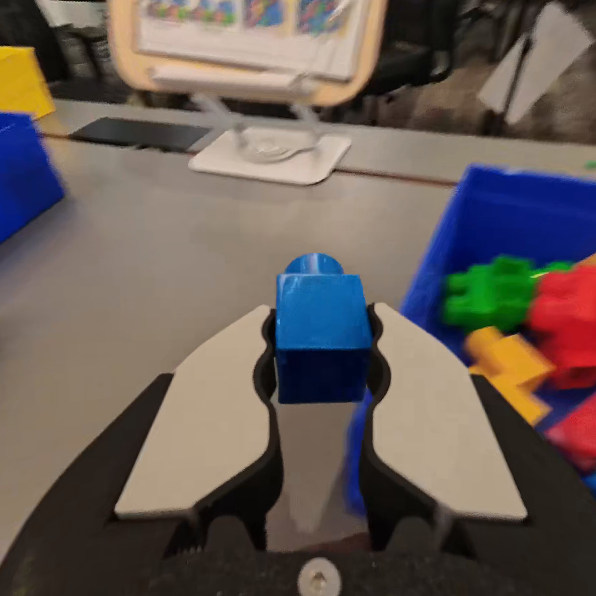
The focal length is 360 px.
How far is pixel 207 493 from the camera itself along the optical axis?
0.204 feet

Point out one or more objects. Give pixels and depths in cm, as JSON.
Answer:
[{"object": "blue bin", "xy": [589, 214], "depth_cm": 29.8}, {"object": "blue one-stud block", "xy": [320, 338], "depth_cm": 11.8}]

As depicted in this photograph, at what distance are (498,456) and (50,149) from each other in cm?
83.5

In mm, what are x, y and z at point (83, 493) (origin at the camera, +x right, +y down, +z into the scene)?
(-38, 36, 64)

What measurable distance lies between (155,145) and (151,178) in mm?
125

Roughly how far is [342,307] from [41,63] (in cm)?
214.2

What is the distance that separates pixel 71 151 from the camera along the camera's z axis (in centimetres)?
68.4

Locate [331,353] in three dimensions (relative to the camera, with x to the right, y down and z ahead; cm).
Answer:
(1.2, 1.9, 11.7)

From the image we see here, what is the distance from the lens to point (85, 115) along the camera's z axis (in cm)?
81.5

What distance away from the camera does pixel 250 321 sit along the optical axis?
11.6 cm

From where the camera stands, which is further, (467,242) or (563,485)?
(467,242)

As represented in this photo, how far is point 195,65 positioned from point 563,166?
1.701ft

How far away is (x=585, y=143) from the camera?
83.54 inches

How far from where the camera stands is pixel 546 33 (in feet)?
5.996

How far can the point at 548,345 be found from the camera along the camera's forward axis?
0.864 feet

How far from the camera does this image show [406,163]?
0.559 meters

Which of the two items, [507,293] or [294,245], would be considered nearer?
[507,293]
